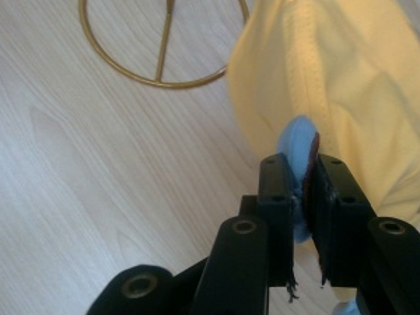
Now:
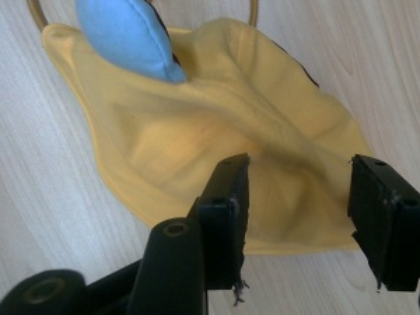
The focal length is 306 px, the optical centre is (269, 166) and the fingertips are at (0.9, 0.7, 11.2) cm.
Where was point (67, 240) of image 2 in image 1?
[144, 205]
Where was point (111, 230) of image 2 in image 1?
[174, 192]
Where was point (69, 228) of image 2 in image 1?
[143, 196]
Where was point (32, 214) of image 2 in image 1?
[114, 189]
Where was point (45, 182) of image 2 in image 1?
[120, 165]
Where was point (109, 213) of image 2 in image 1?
[171, 179]
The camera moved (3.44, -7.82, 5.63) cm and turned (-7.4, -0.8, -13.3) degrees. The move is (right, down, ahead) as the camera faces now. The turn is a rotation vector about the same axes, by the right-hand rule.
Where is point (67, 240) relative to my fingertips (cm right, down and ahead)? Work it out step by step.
Same point in image 1: (144, 205)
Lens distortion: small
Corrected for the turn = (144, 205) rotated by (7.4, 0.8, 13.3) degrees = (148, 137)
Disparity in y = 137 - 240 = -103 px
Pixels from centre = 137 - 166 = -29 px
Depth = (focal length · move down - pixels from centre · move ahead) / disparity = (306 · (-7.82) - (-29) · 5.63) / (-103) = (-2392.92 - (-163.27)) / (-103) = -2229.65 / (-103) = 21.6 cm
Right of the camera ≈ -14.4 cm
Down from the camera ≈ 5.3 cm
Offset = (right, down, depth) - fingertips = (-14.4, 5.3, 21.6) - (0.9, 0.7, 11.2) = (-15.3, 4.6, 10.4) cm
Between the fingers? no
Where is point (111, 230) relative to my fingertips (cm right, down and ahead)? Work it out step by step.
Same point in image 1: (174, 192)
Lens distortion: small
Corrected for the turn = (174, 192) rotated by (7.4, 0.8, 13.3) degrees = (180, 131)
Disparity in y = 131 - 230 = -99 px
Pixels from centre = 131 - 166 = -35 px
Depth = (focal length · move down - pixels from centre · move ahead) / disparity = (306 · (-7.82) - (-35) · 5.63) / (-99) = (-2392.92 - (-197.05)) / (-99) = -2195.87 / (-99) = 22.2 cm
Right of the camera ≈ -11.7 cm
Down from the camera ≈ 4.7 cm
Offset = (right, down, depth) - fingertips = (-11.7, 4.7, 22.2) - (0.9, 0.7, 11.2) = (-12.6, 4.0, 11.0) cm
Between the fingers? no
